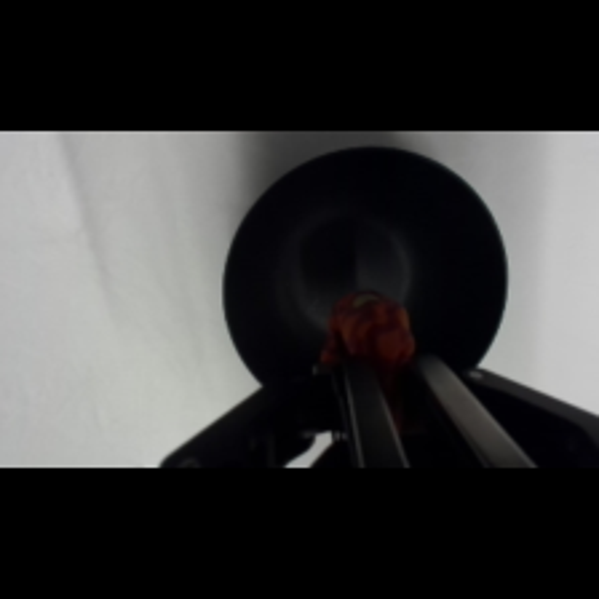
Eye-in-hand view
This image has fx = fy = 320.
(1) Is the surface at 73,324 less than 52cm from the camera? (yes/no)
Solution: Yes.
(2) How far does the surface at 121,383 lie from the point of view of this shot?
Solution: Approx. 27.6cm.
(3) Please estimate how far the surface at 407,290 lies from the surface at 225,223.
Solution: Approx. 15.2cm.
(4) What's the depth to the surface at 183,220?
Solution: Approx. 24.5cm.
